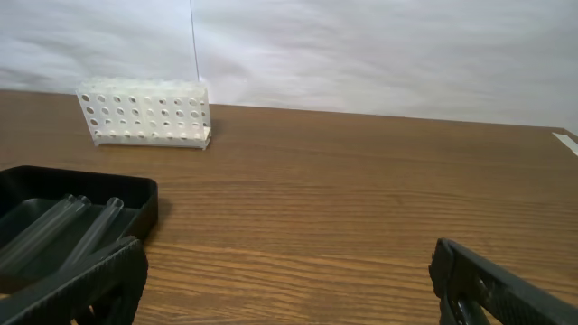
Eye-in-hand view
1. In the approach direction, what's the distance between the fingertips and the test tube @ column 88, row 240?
about 12.7 cm
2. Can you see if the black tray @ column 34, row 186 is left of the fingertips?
yes
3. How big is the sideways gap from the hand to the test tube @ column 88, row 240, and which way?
21.6 cm to the left
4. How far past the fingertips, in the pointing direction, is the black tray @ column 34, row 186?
about 18.5 cm
